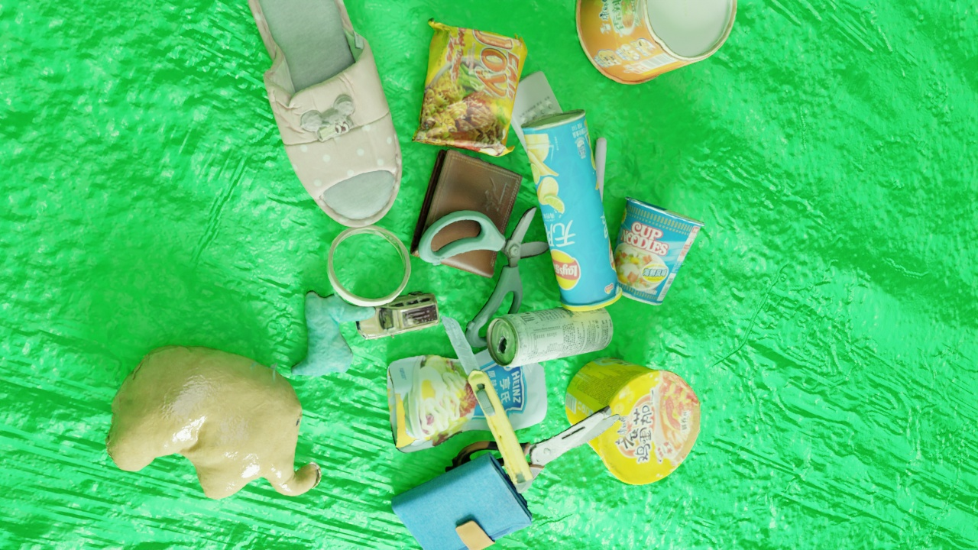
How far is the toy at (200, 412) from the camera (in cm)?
69.1
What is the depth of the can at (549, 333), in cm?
79.8
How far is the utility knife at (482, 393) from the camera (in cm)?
77.3
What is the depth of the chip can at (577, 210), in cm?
76.8
